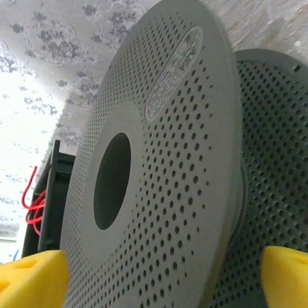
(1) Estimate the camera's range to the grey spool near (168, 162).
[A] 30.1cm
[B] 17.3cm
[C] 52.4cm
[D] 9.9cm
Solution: D
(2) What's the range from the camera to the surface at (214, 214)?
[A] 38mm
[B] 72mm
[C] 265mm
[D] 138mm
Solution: B
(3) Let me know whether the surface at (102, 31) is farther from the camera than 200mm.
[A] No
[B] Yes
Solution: B
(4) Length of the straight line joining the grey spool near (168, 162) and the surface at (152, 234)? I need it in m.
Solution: 0.026m
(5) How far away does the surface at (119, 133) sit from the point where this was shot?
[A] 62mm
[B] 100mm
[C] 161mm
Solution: C
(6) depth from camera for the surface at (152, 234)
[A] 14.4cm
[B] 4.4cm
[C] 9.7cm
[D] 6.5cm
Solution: C
